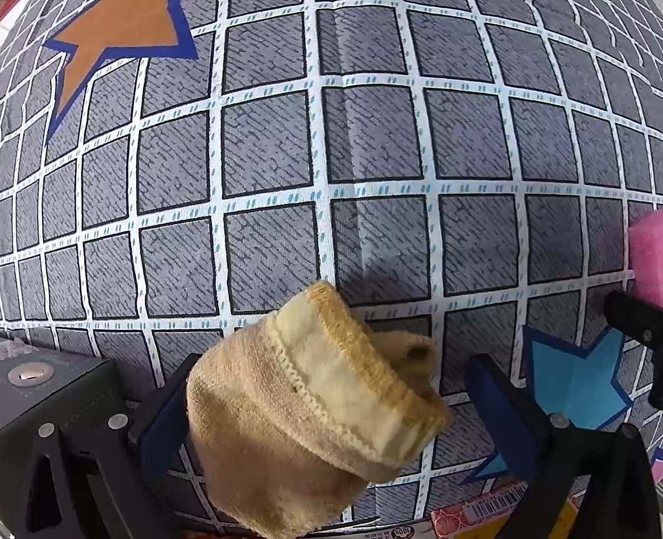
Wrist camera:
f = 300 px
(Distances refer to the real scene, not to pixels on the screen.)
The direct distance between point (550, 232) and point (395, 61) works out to 9.1 cm.
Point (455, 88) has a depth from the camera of 9.1 cm.
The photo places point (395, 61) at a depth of 9.0 cm.
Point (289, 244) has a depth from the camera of 10.1 cm.
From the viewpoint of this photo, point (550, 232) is 9.8 cm away.
